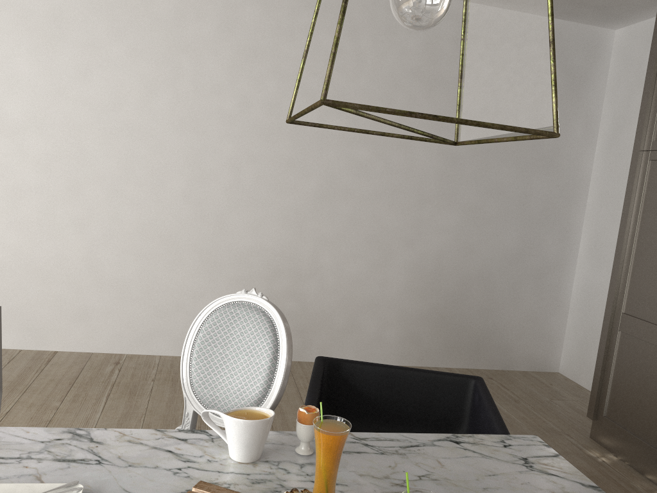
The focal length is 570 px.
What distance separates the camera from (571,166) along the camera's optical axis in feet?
12.7

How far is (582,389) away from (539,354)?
0.38 meters

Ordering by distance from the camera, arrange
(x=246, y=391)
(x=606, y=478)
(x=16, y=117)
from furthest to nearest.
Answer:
(x=16, y=117), (x=606, y=478), (x=246, y=391)

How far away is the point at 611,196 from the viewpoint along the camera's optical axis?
12.1ft

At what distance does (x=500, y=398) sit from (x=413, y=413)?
5.69 ft

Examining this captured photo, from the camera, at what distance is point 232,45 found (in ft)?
10.9

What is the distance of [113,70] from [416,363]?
261 centimetres

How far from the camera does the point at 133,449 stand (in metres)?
1.19

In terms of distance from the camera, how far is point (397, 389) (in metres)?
1.89

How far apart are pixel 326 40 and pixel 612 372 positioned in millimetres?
2422

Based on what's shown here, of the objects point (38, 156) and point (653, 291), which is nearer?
point (653, 291)

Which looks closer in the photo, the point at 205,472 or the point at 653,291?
the point at 205,472

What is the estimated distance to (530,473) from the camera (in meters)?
1.28

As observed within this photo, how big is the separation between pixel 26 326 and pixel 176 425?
1327mm

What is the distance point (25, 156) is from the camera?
3179 mm

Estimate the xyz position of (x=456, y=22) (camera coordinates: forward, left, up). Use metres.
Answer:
(3.57, -0.80, 1.40)

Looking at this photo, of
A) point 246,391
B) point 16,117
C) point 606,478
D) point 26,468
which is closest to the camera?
point 26,468

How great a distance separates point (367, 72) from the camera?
11.5 feet

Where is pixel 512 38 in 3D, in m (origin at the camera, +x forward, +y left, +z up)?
(0.81, -0.26, 0.29)

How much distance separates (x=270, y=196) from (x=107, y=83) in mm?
1116

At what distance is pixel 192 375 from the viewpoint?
1691 millimetres

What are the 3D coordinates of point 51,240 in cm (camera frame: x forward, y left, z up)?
(327, 159, 3)
